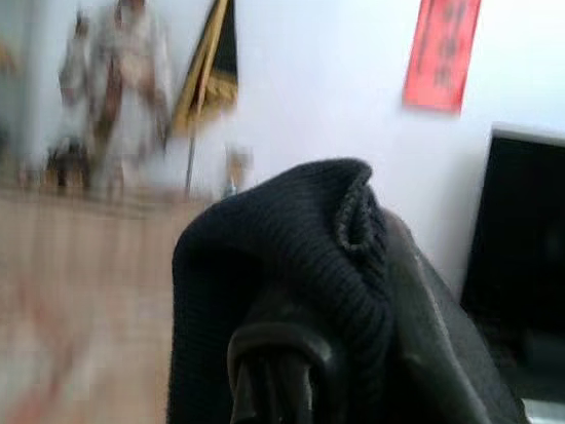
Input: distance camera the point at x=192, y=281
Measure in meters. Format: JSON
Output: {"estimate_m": 0.080}
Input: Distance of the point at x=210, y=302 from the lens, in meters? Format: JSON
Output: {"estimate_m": 0.081}
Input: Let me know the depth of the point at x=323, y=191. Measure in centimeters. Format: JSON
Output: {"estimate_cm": 7.1}
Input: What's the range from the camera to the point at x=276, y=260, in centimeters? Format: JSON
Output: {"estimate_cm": 6.4}
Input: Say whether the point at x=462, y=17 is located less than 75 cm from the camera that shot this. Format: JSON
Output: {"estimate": false}
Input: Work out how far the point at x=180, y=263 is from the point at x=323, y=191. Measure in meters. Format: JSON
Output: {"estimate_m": 0.032}
